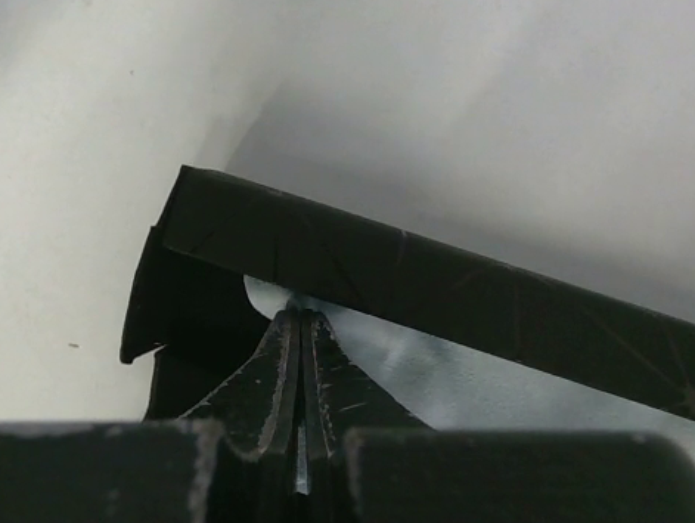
Between the spot at <186, 503> and the spot at <111, 67>, the nearer to the camera turns out to be the spot at <186, 503>.
The estimated distance from the spot at <155, 121> to the spot at <87, 120> is 0.9 inches.
Seen from the camera, the spot at <540, 167> lies at a depth of 6.0 inches.
The distance of the spot at <186, 503> from the spot at <477, 64> is about 5.6 inches.
Looking through the camera, the spot at <477, 64> is about 6.0 inches away.
The distance from the camera to the spot at <474, 138> is 6.0 inches.
As the crow flies, the spot at <111, 67> to the spot at <540, 167> is 4.9 inches.
Relative to the camera, the spot at <87, 120> sits at a depth of 6.5 inches.
